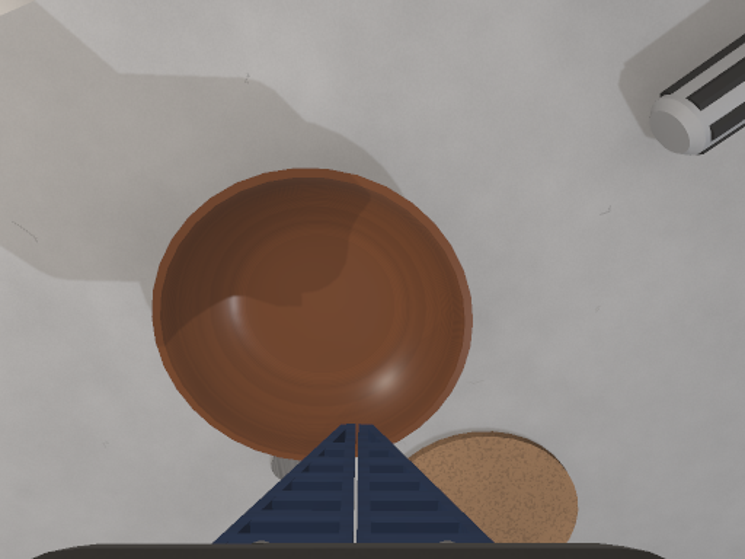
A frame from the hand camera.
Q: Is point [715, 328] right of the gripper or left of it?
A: Right.
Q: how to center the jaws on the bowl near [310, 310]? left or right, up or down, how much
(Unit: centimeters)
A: 2.0 cm left and 2.2 cm up.
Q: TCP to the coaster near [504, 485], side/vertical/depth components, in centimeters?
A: 7.2 cm right, 7.4 cm down and 4.6 cm forward.
